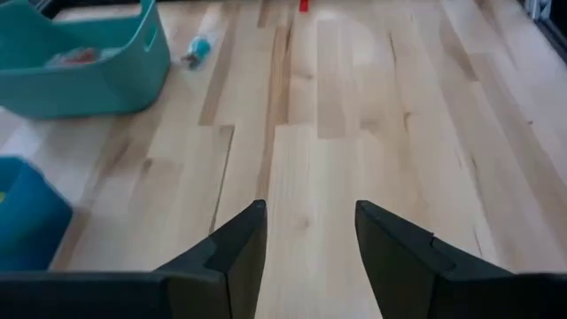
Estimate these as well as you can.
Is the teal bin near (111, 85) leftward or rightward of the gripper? That's left.
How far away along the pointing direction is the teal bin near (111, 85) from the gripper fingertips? Roughly 19.8cm.
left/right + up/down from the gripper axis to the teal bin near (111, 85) It's 18.7cm left and 3.0cm up.
